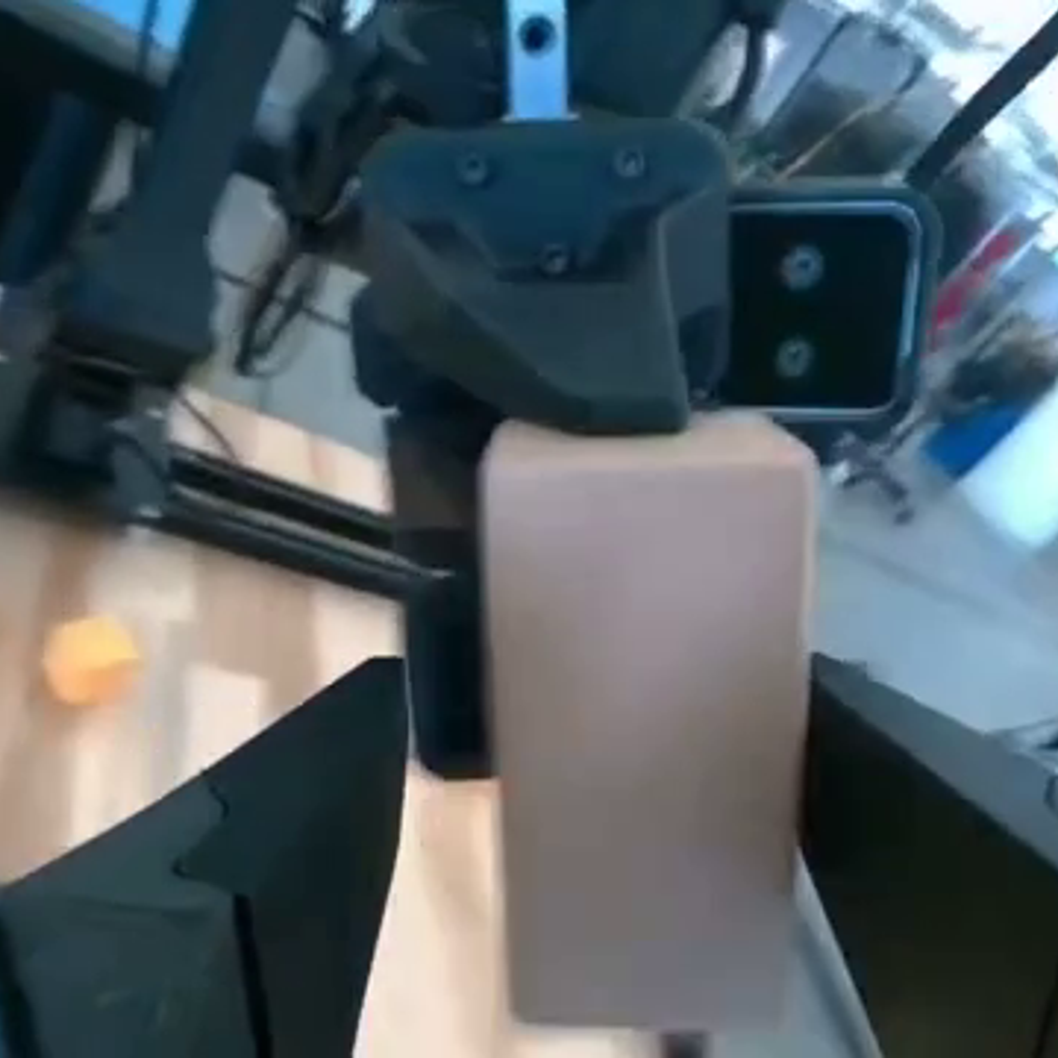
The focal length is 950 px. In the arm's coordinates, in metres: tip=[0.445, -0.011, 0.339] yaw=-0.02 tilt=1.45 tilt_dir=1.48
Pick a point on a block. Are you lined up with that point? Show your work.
Block: at (653, 677)
Going straight down, the gripper lands at: (594, 699)
Error right in the image ~ -0.002 m
Error up in the image ~ -0.011 m (measured parallel to the ground, though from here the point appears above the landing spot)
Image right, in the arm's axes = (cos(yaw), sin(yaw)) = (cos(-0.02), sin(-0.02)) = (1.000, -0.020)
Image up, in the arm's axes = (-sin(yaw), cos(yaw)) = (0.020, 1.000)
Move = error right * image right + error up * image up = -0.002 * (1.000, -0.020) + (-0.011) * (0.020, 1.000) = (-0.002, -0.011) m
Target = tip + move = (0.445, -0.011) + (-0.002, -0.011) = (0.443, -0.022) m
Length of the move = sqrt((-0.002)**2 + (-0.011)**2) = 0.011 m
Lined up (within 0.02 m)? 0.011 < 0.02, so yes
